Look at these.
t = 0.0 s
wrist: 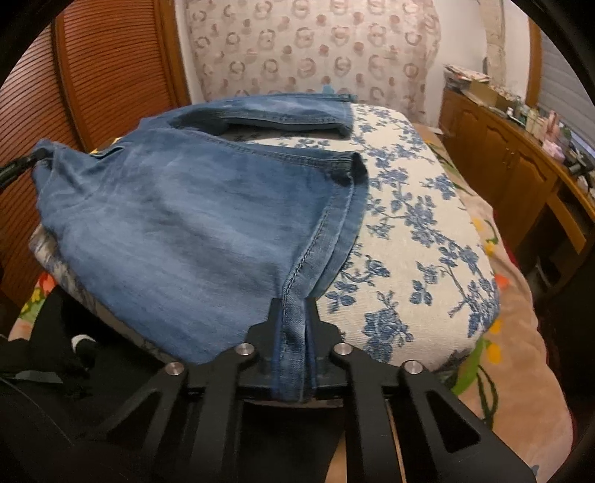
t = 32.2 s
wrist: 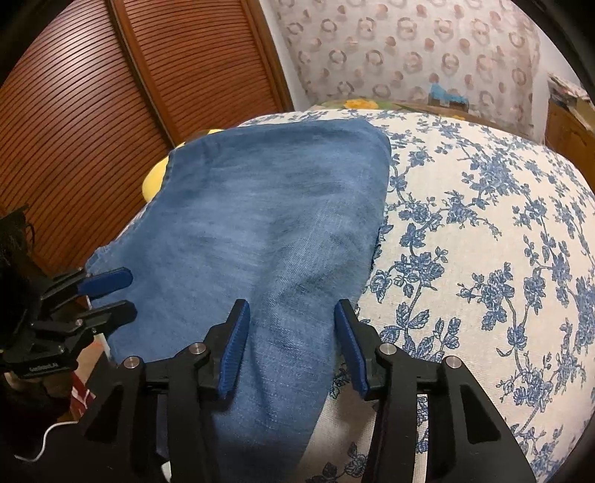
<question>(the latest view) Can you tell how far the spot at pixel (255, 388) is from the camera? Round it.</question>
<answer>3 inches</answer>
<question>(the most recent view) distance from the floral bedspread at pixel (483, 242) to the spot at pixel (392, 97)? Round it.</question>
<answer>80 inches</answer>
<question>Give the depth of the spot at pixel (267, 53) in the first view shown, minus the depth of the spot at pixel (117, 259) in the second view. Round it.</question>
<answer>52 inches</answer>
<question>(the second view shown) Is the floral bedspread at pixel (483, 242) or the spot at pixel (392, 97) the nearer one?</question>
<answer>The floral bedspread at pixel (483, 242)</answer>
